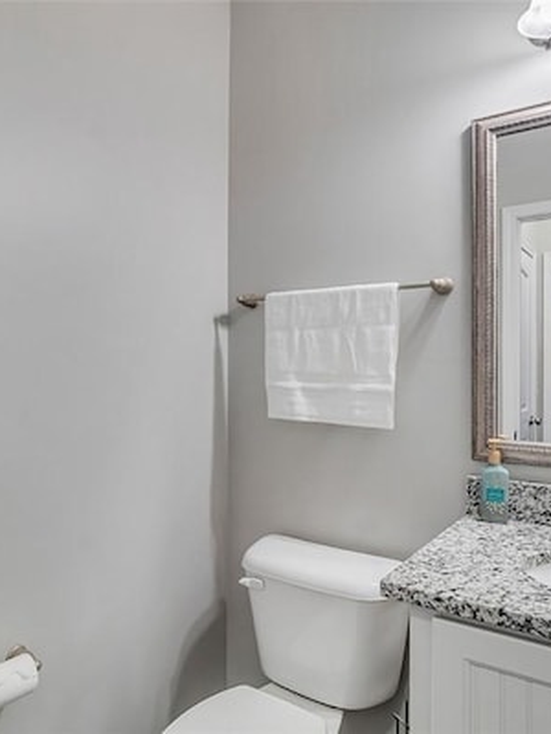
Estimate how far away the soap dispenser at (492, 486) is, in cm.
134.4
